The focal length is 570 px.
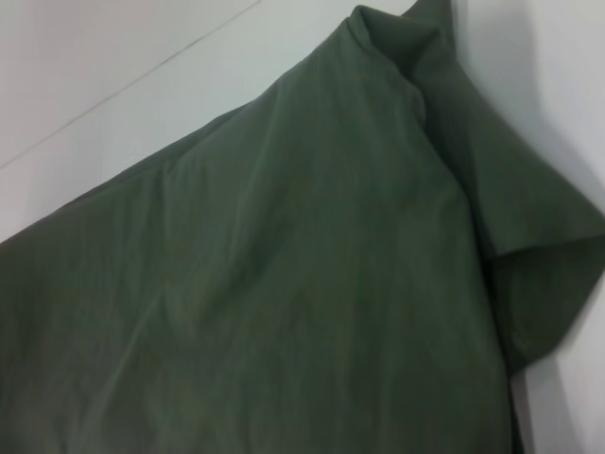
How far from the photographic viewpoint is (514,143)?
21.8 centimetres

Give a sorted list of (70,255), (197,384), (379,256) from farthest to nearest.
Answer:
(70,255), (197,384), (379,256)

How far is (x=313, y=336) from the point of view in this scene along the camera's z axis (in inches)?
10.43

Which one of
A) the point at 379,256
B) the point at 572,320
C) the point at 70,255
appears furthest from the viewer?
the point at 70,255

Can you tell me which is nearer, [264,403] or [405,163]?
[405,163]

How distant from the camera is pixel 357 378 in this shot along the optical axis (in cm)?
24.2

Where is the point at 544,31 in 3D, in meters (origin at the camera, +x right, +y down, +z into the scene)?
(0.100, -0.084, 0.245)

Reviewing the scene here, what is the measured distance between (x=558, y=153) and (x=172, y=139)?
0.906 ft

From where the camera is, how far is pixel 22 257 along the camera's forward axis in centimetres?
49.4

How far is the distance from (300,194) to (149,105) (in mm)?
232

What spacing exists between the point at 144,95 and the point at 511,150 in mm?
334

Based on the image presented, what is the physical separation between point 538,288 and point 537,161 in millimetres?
47

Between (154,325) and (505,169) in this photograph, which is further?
(154,325)

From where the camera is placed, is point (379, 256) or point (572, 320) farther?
point (379, 256)

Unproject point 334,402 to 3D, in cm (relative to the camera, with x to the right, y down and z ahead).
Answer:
(1.1, 7.5, 24.7)

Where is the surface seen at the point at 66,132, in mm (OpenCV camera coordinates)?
(-227, -90, 541)

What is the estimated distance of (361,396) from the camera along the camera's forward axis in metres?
0.24

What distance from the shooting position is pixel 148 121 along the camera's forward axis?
0.45 meters

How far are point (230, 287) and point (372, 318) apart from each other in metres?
0.10

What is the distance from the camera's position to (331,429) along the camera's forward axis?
244 mm

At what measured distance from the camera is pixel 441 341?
222mm

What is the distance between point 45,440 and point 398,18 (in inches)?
13.85

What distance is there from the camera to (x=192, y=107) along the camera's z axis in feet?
1.35
